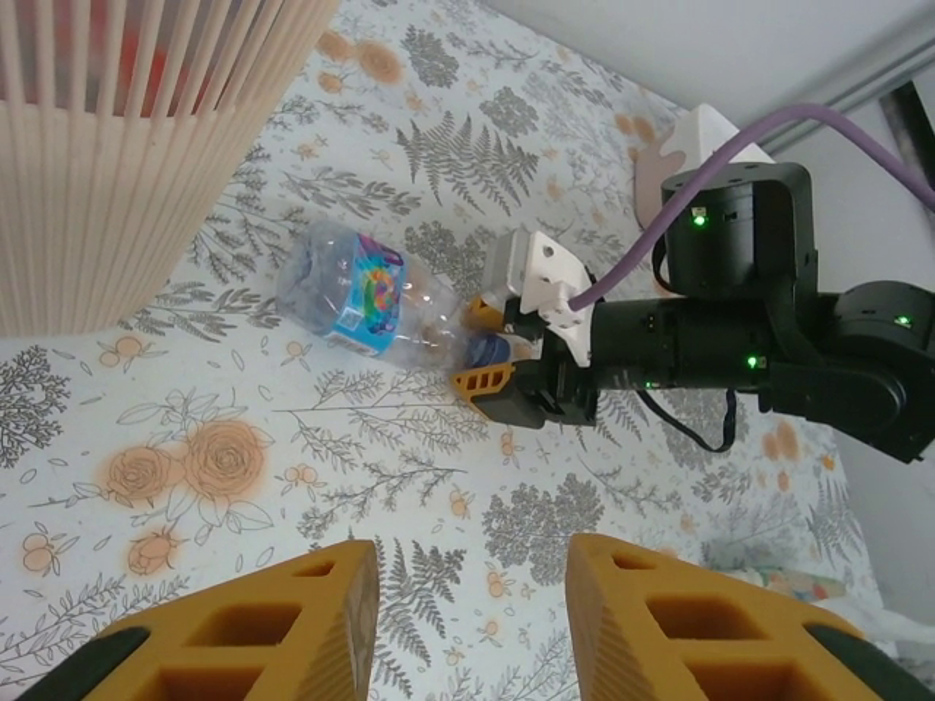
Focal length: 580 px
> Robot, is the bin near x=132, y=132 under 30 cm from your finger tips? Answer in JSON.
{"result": true}
